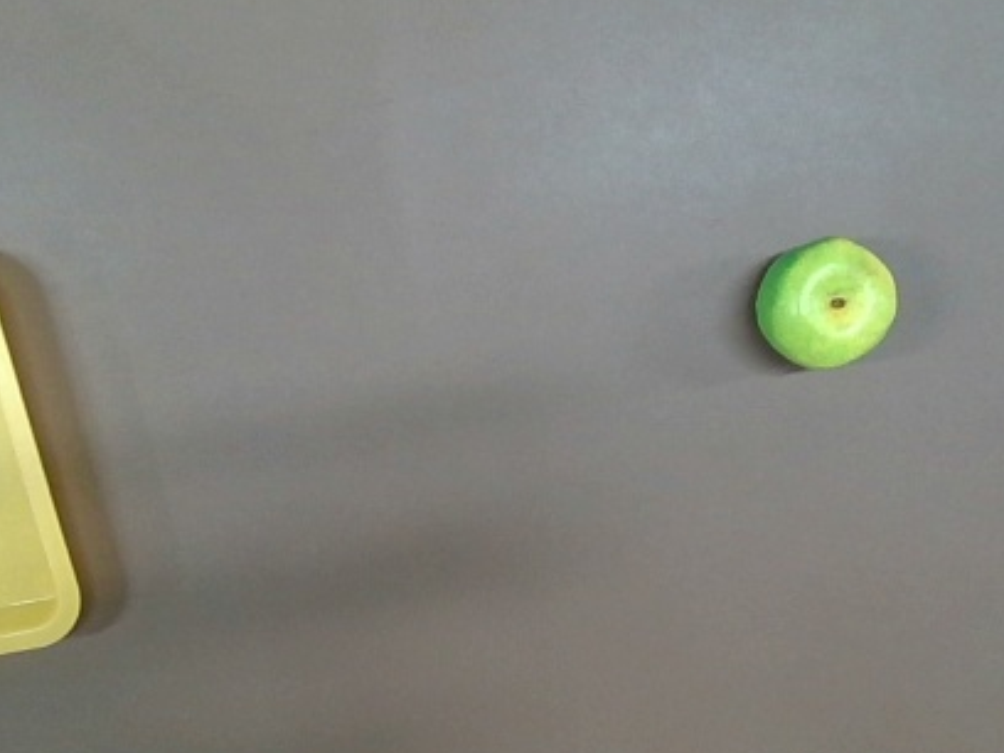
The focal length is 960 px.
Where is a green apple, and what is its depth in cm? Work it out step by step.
Pixel: (825, 296)
Opposite edges: (763, 334), (888, 271)
Span in pixels = sqrt((888 - 763)**2 + (334 - 271)**2) = 140 px
True span ~ 8.1 cm
Distance from the camera = focal length * true span / span in pixels = 960 * 8.1 / 140 = 55.5 cm
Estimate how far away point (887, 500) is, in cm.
64.7
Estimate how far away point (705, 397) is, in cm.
63.1
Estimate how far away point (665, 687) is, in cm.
67.2
